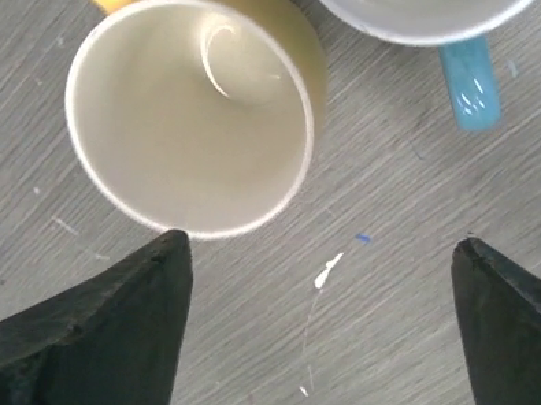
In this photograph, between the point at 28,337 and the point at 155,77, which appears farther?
the point at 155,77

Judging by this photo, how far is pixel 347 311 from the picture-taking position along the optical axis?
33.6cm

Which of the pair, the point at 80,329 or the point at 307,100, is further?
the point at 307,100

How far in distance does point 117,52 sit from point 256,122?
0.10 meters

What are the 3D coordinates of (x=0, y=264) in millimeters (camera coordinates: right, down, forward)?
(-157, 36, 366)

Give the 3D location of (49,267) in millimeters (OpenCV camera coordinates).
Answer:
(-127, 37, 361)

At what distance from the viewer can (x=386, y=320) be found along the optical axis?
1.094 ft

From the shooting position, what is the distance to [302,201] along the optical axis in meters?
0.31

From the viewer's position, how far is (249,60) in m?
0.28

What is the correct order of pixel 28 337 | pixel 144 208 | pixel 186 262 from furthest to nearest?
pixel 144 208
pixel 186 262
pixel 28 337

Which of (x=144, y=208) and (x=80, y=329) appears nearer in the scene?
(x=80, y=329)

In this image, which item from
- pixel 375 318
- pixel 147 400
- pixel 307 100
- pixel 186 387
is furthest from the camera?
pixel 186 387

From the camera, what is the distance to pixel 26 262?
0.36 metres

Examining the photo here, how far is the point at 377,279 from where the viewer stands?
32.3cm

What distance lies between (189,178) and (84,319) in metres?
0.14

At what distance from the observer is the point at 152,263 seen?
0.399ft

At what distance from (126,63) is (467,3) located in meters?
0.12

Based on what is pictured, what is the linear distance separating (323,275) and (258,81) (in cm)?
11.4

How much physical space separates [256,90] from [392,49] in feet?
0.22

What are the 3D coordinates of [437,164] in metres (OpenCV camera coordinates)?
(0.083, -0.019, 0.286)

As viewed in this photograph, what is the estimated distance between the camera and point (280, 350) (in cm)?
35.8

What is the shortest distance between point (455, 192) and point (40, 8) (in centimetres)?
22.0

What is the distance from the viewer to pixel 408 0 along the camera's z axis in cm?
17.1
